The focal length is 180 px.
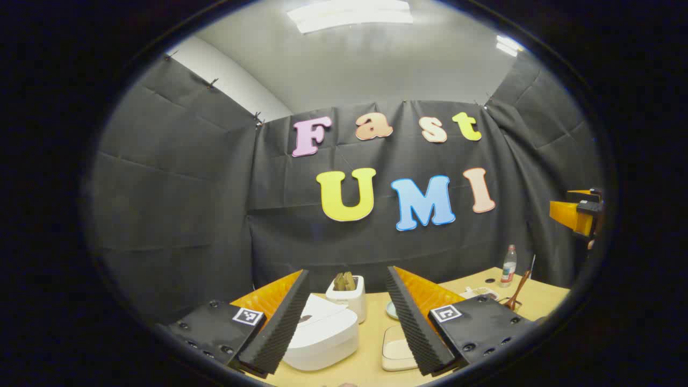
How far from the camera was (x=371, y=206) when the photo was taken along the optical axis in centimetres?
92.6

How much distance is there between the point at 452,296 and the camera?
2.93 inches

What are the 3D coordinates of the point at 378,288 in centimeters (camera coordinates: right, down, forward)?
(18.3, 57.8, 80.2)

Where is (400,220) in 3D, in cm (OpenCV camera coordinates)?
(29.4, 14.9, 87.0)

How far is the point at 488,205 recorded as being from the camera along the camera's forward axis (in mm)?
737

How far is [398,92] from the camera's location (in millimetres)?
2301

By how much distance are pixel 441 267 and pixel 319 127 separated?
1294mm

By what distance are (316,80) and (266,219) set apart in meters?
2.541

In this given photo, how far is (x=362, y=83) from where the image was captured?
2192 mm

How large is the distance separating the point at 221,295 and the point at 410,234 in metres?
1.165

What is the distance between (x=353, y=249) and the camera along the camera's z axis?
89.0cm

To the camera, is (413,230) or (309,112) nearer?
(413,230)

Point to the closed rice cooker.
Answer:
[322,333]

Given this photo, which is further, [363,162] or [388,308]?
[363,162]

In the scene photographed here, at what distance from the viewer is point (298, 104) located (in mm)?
2770

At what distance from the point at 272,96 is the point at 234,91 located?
3.237 ft

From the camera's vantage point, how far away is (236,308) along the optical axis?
60mm

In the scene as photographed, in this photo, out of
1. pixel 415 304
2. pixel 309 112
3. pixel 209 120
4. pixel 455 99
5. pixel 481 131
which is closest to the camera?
pixel 415 304
